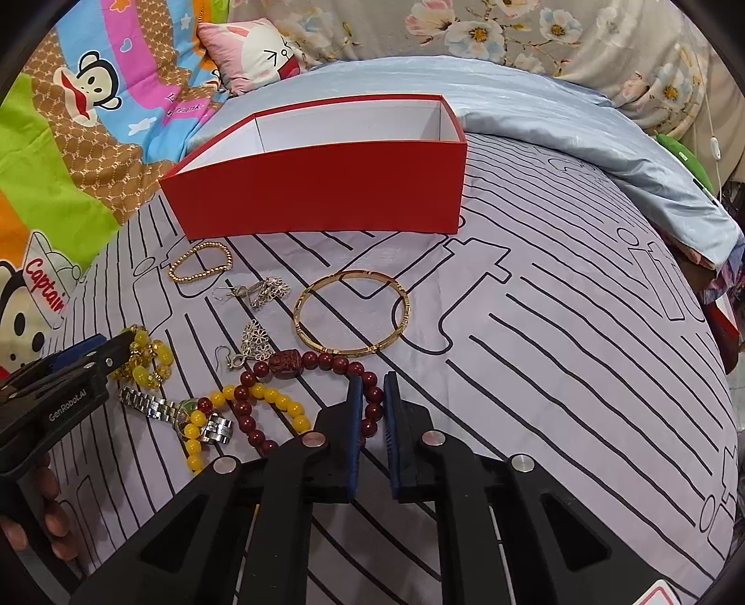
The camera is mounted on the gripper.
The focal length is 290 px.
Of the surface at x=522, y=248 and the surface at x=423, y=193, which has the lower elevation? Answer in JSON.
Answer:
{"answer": "surface at x=522, y=248"}
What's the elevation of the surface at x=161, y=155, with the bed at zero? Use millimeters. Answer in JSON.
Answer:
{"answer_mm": 34}
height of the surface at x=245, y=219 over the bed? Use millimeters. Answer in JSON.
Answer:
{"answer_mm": 15}
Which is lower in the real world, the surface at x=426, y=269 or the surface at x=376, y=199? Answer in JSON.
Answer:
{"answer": "surface at x=426, y=269"}
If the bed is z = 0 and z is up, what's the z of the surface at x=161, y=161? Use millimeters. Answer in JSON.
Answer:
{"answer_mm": 26}
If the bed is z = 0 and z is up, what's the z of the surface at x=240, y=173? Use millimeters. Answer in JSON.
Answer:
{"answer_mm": 55}
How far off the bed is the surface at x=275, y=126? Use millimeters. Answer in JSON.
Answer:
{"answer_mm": 36}
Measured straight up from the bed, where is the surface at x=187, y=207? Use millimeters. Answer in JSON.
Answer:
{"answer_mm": 34}
